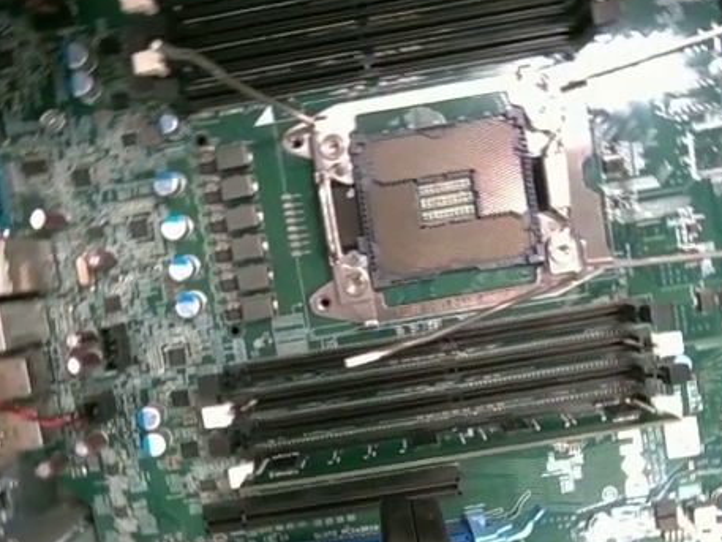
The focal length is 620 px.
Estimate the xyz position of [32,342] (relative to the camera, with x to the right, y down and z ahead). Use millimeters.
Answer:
(-111, 24, 209)

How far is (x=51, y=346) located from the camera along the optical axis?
21.9 cm

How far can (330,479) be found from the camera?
8.52 inches

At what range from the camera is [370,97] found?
0.698ft

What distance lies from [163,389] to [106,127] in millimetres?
93

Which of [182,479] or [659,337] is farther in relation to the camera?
[182,479]

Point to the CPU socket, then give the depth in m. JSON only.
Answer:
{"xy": [438, 209], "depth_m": 0.212}

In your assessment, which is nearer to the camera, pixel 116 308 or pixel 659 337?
pixel 659 337

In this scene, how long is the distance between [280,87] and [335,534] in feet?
0.514

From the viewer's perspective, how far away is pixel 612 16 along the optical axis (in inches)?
7.60

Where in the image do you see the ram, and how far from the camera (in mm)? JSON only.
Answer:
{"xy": [471, 397], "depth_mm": 211}

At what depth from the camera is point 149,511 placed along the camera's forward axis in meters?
0.220

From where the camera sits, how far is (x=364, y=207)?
0.694 feet

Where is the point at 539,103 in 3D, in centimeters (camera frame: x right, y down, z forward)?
(5.9, -5.5, 20.6)

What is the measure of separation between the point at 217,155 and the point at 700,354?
17.8cm

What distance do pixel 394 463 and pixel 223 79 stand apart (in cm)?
14.4

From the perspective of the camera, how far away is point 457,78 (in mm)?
212

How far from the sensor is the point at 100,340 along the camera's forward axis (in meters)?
0.209
